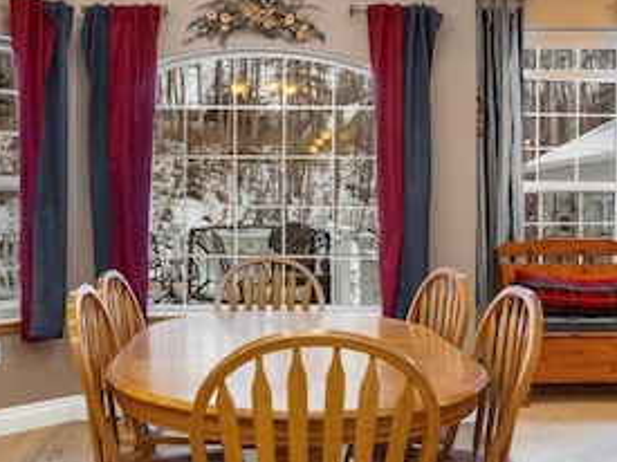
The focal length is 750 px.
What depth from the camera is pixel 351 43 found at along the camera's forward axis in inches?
169

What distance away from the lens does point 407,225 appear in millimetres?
4196

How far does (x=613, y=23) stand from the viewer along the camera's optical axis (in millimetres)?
5420

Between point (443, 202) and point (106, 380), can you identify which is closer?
point (106, 380)

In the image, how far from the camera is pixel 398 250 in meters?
4.20

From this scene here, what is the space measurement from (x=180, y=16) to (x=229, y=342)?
2.46 meters

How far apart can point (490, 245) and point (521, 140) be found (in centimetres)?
77

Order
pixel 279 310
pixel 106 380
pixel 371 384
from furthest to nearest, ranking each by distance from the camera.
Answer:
pixel 279 310
pixel 106 380
pixel 371 384

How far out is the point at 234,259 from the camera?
4506mm

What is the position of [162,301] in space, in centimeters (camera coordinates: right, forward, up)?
(-88, 450, -42)

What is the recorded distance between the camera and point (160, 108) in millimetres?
4386

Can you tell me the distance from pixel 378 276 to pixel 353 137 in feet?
2.75

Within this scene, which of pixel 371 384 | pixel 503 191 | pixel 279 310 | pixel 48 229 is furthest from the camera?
pixel 503 191

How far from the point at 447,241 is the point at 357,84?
1.06 meters

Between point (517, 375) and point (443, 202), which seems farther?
point (443, 202)

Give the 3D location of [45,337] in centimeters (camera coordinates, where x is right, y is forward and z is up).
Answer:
(-139, 392, -56)

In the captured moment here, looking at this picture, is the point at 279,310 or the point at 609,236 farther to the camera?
the point at 609,236

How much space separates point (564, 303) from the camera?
15.7 feet

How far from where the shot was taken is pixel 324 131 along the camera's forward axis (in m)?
4.50

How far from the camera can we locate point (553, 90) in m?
5.55

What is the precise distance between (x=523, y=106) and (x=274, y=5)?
305 centimetres

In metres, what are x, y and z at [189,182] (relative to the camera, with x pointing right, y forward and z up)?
(-0.72, 4.47, 0.29)

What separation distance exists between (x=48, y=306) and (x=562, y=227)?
11.8ft
